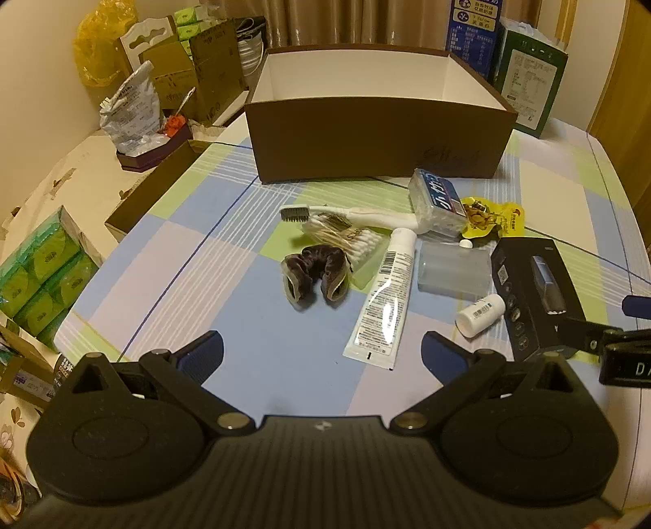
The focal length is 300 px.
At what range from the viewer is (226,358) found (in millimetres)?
248

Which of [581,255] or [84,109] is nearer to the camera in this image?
[581,255]

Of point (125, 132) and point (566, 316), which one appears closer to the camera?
point (566, 316)

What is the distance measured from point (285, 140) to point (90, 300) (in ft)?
0.981

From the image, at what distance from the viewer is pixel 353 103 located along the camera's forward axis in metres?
0.291

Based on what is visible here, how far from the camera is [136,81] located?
0.775 m

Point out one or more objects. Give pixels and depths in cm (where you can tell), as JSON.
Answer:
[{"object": "clear plastic case", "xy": [454, 271]}, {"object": "yellow bag", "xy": [98, 45]}, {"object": "small white bottle", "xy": [480, 314], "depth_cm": 23.8}, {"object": "crumpled white bag", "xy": [134, 110], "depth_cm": 84.4}, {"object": "blue-labelled pack", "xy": [435, 202], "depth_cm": 29.5}, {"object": "dark scrunchie", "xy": [315, 277]}]

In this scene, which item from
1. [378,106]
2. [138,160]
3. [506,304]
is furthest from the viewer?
[138,160]

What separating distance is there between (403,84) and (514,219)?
0.327 metres

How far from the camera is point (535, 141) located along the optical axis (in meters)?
0.449

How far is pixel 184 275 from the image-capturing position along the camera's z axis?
11.81 inches

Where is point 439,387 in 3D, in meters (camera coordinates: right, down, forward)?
(0.098, 0.108, 0.228)

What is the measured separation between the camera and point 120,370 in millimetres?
77

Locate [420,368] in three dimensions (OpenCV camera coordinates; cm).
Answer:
(8.4, 9.3, 23.9)

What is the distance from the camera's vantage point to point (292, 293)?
271mm

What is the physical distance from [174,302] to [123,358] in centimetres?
8.1

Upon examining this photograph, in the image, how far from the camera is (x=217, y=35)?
0.928m

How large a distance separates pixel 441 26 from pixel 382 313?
4.736ft
